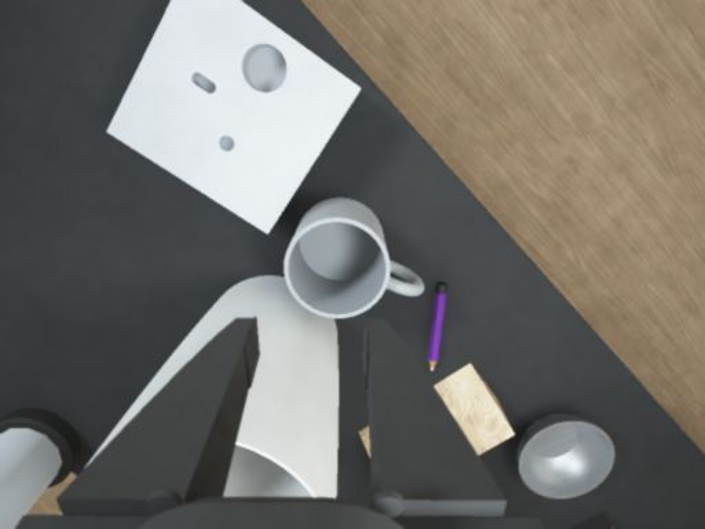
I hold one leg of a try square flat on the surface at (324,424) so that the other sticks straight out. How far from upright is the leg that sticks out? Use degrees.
89 deg
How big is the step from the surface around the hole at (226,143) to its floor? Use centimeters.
1.0 cm
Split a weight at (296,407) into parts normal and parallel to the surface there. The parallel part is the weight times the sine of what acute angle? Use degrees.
89 deg
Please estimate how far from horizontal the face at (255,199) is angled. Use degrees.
0 deg
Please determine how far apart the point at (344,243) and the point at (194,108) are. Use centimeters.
16.6 cm
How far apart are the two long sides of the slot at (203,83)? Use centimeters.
0.9 cm
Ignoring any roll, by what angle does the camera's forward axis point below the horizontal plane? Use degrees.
72 deg
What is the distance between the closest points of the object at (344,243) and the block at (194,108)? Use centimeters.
1.8 cm
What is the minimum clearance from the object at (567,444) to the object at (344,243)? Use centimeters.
19.3 cm
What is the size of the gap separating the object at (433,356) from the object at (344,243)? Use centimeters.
3.4 cm
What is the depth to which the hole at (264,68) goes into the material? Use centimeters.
2.2 cm
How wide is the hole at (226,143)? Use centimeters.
1.2 cm
